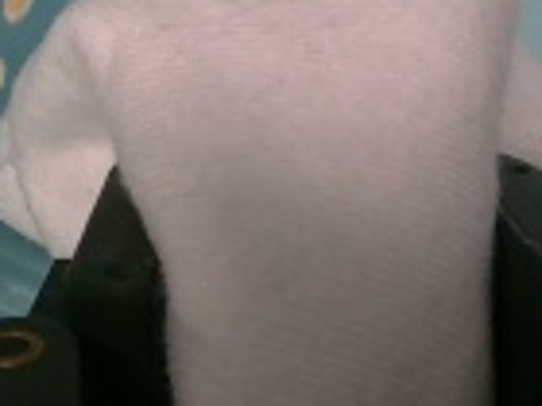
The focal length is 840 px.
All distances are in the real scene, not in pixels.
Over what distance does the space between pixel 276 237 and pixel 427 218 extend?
0.015m

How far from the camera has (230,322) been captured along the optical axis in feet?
0.248

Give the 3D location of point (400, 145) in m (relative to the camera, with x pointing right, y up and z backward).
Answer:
(0.012, 0.006, -0.080)

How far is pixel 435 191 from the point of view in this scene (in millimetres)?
81

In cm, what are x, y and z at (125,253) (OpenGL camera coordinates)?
(-1.3, -0.5, -7.8)

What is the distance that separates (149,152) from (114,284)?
14 millimetres

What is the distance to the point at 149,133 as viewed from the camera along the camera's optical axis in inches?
3.21

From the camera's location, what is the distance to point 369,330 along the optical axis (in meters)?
0.077

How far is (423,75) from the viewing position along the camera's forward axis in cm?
8.3

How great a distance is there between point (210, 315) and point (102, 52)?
31 mm

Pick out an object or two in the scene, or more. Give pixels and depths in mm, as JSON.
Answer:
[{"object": "bunched white cotton sock", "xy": [307, 237], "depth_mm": 78}]

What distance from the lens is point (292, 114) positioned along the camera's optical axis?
80mm

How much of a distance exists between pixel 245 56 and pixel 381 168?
0.056 feet

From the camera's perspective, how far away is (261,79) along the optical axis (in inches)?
3.19

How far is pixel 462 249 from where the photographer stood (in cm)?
8.2
